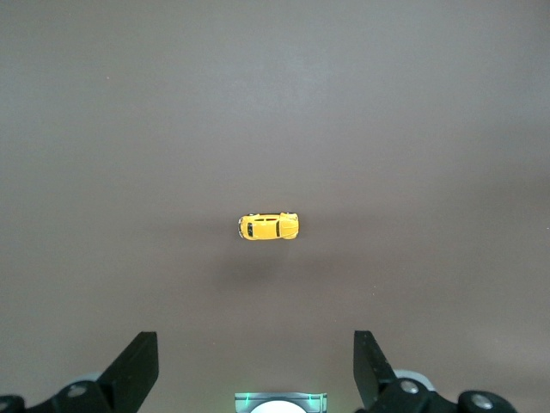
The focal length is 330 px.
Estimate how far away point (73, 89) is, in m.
0.576
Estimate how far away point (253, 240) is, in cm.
63.3
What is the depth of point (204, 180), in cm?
61.0
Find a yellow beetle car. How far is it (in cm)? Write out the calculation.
Pixel: (254, 225)
Edge pixels: (238, 227), (298, 225)
Span in pixels = sqrt((298 - 238)**2 + (227 - 225)**2) = 60 px
Physical span ~ 10.9 cm
Depth = focal length * physical span / span in pixels = 330 * 10.9 / 60 = 60.0 cm
